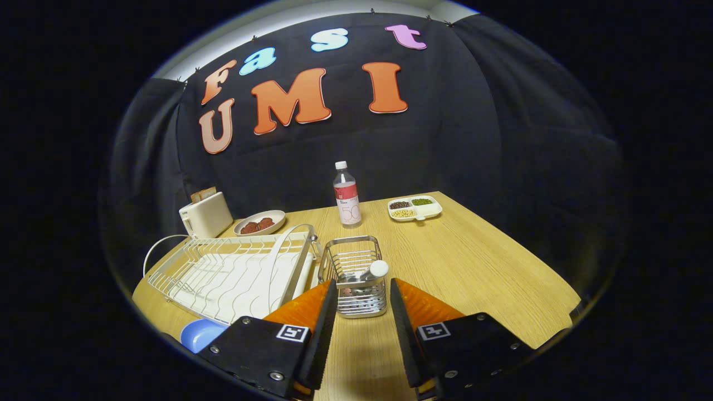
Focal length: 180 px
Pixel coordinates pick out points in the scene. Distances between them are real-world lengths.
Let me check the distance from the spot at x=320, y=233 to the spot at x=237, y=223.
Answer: 432 millimeters.
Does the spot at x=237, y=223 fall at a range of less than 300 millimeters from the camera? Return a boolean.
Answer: False
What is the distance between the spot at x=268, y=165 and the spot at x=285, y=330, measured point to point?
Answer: 741 millimeters.
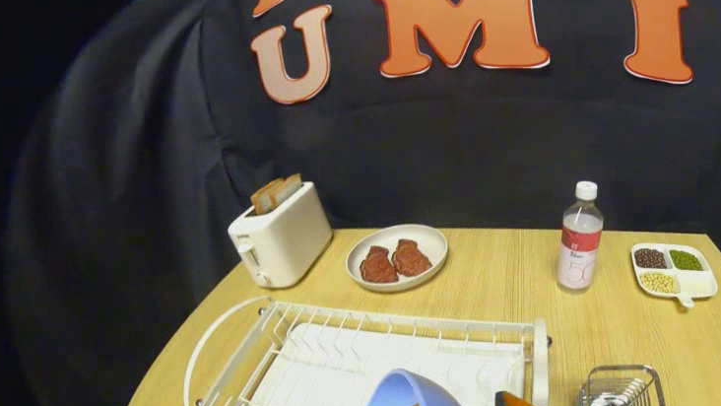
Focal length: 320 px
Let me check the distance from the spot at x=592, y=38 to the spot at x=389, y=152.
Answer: 507 millimeters.
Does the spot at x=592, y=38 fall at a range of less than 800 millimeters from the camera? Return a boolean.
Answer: True
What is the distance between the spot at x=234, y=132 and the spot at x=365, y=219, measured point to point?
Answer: 529 millimeters.
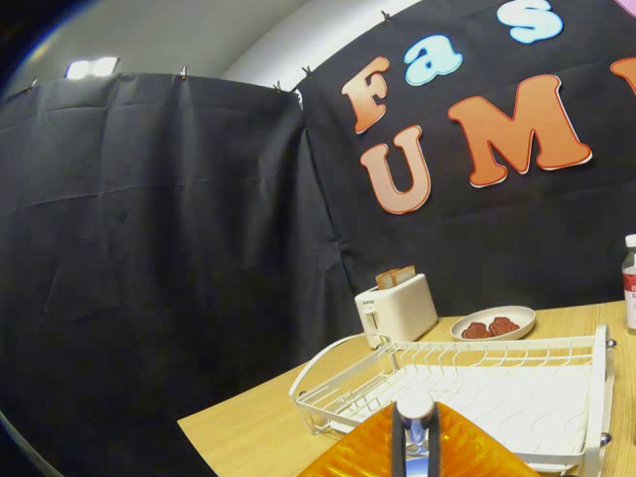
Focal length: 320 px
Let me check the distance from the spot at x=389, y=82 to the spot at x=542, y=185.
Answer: 661 millimeters.
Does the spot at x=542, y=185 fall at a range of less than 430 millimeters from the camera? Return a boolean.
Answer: False
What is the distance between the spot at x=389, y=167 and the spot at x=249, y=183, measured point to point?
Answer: 507 millimeters.
